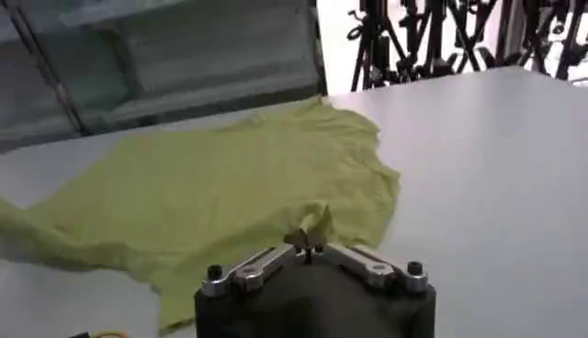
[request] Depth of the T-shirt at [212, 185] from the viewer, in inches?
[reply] The camera is 16in from the T-shirt at [212, 185].
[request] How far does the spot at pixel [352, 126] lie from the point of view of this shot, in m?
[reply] It's about 0.49m away.
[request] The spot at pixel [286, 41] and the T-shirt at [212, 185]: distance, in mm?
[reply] Around 1198mm, point to point.
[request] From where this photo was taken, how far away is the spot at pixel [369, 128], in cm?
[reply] I'd estimate 46cm.
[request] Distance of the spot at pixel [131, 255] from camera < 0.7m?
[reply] yes
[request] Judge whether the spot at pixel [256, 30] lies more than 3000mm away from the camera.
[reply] no
